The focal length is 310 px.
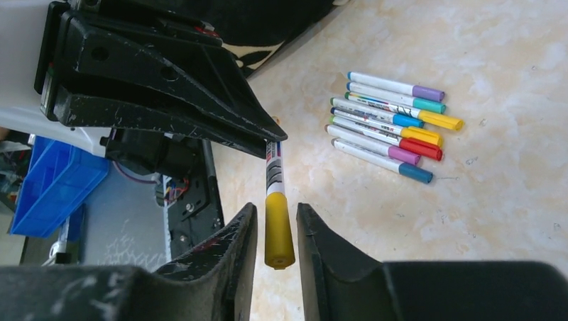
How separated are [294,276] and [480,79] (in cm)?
28.3

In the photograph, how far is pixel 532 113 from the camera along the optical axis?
25.9 centimetres

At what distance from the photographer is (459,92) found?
0.304 metres

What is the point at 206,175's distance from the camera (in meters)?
0.507

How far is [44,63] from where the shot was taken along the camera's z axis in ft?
0.511

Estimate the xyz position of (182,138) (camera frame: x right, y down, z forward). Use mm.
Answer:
(-187, -41, 570)

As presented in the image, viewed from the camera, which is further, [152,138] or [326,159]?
[152,138]

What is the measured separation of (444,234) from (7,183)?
13.447 ft

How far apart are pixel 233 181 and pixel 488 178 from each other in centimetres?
33.0

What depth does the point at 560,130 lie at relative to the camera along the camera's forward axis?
0.800ft

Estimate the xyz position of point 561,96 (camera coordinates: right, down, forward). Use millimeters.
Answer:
(231, -53, 251)

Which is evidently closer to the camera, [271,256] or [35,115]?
[271,256]

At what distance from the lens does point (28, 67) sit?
0.158m

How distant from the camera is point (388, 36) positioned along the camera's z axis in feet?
1.255

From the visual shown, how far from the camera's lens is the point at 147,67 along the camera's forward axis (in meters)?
0.156

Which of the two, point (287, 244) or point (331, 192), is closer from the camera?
point (287, 244)

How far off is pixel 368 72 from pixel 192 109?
262 mm

